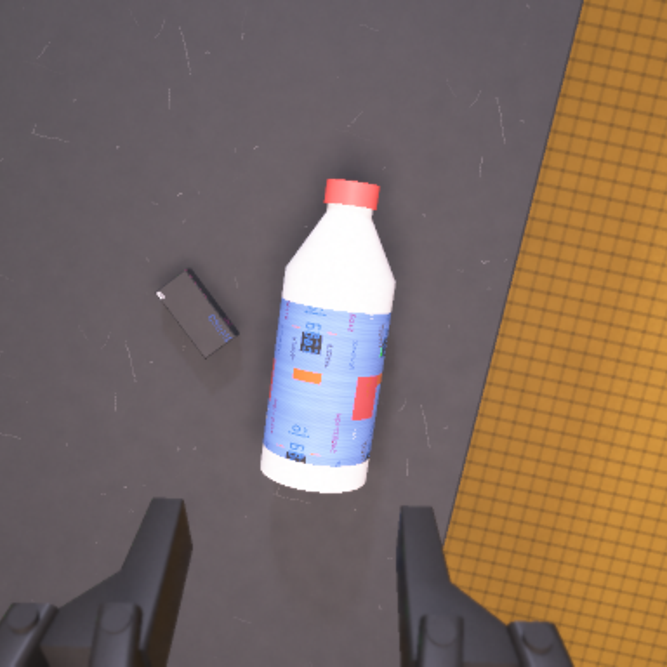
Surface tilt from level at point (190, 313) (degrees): 0
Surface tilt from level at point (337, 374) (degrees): 12
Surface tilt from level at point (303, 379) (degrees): 23
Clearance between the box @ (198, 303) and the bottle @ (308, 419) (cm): 2.8
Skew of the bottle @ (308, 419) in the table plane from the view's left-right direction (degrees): 82
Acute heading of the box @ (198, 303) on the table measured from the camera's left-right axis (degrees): 54
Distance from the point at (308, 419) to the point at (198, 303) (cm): 10.2
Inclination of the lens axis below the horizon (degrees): 82
